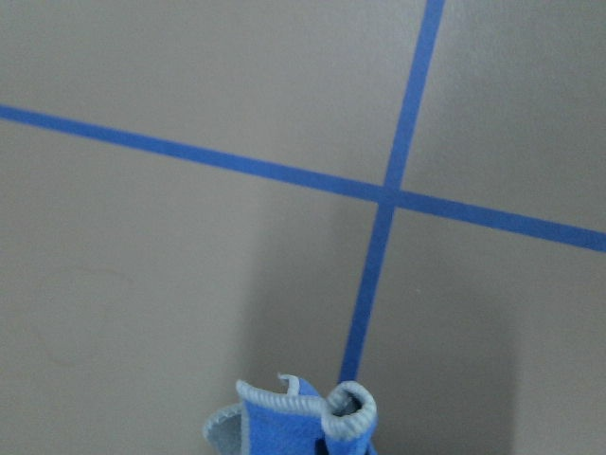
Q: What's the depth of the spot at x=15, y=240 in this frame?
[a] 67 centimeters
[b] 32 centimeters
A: b
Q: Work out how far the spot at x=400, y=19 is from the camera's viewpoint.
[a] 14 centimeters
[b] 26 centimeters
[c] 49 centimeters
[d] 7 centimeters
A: b
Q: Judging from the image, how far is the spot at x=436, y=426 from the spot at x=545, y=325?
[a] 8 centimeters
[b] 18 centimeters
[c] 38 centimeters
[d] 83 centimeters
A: a
